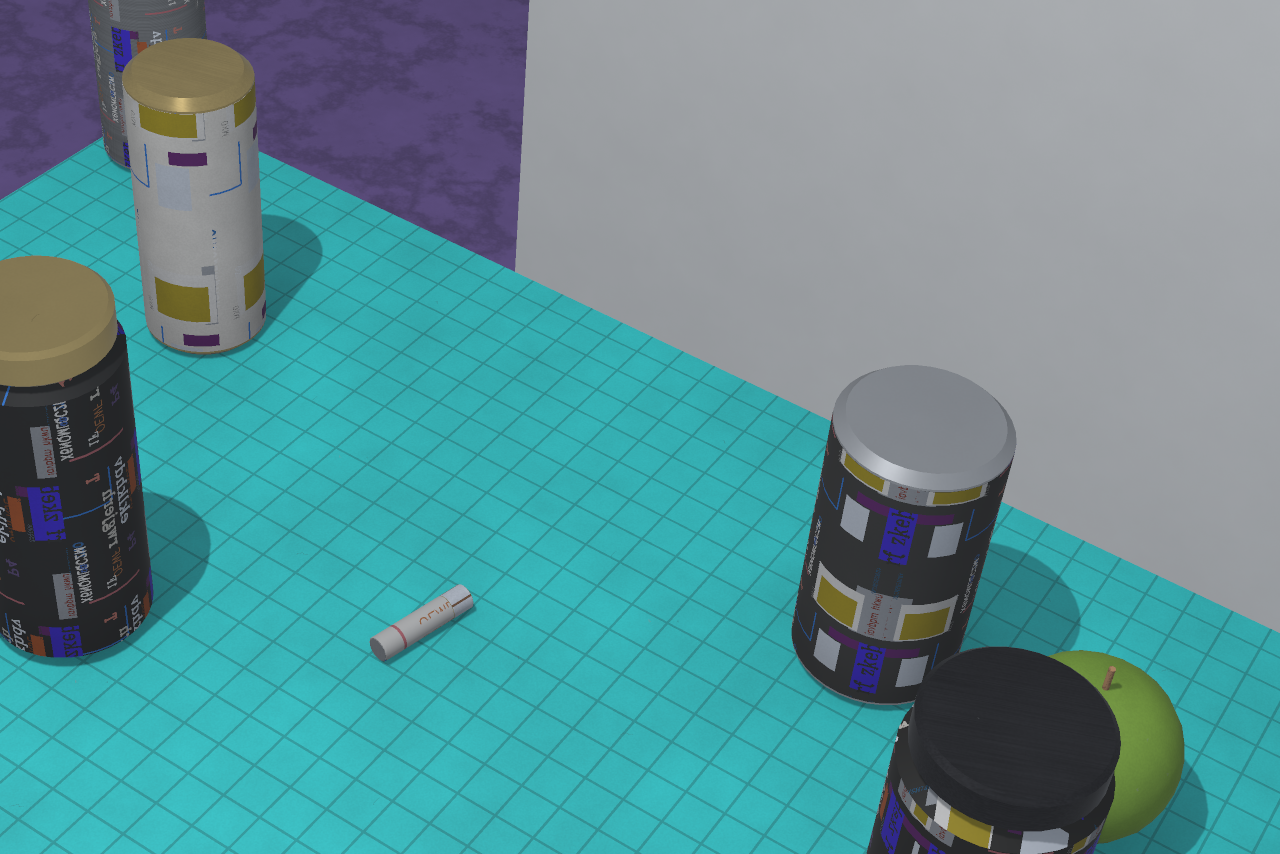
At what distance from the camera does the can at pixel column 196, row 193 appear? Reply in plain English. I'd say 33.6in.
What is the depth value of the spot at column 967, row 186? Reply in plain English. Roughly 49.4in from the viewpoint.
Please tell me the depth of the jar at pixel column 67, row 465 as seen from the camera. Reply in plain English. About 28.0in.
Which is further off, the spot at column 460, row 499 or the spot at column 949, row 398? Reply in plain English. The spot at column 460, row 499 is the more distant one.
